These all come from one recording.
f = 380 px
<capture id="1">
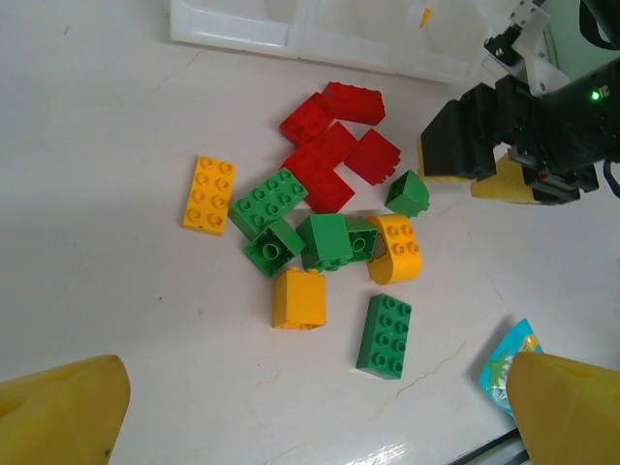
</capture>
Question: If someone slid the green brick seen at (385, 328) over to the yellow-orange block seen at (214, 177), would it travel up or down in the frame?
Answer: Up

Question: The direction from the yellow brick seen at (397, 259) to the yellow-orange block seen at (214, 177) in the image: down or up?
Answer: Up

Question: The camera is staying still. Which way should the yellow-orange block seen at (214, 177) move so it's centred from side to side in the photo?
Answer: Right

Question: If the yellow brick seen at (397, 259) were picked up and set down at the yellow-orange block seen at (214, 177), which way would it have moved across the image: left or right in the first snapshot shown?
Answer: Left

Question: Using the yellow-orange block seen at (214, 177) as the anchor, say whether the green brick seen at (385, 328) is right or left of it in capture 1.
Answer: Right

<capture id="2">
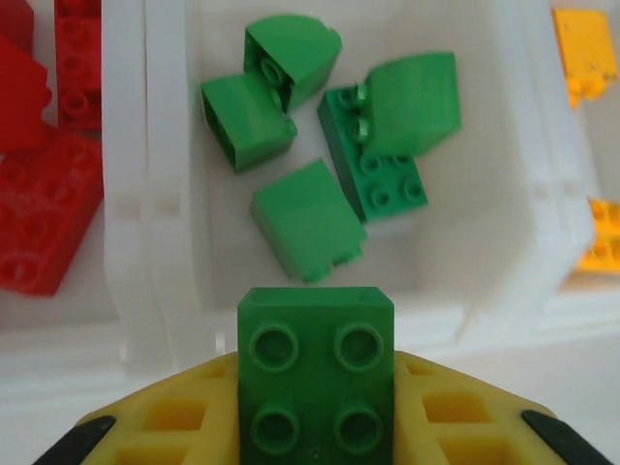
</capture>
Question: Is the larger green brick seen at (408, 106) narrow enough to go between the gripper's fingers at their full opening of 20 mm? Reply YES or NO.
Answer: NO

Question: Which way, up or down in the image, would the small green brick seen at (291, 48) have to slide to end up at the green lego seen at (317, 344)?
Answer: Down

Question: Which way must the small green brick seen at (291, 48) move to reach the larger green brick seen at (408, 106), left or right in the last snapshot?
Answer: Right

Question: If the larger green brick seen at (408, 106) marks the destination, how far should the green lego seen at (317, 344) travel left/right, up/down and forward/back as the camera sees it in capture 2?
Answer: Right by 37 mm, up by 71 mm, forward by 74 mm

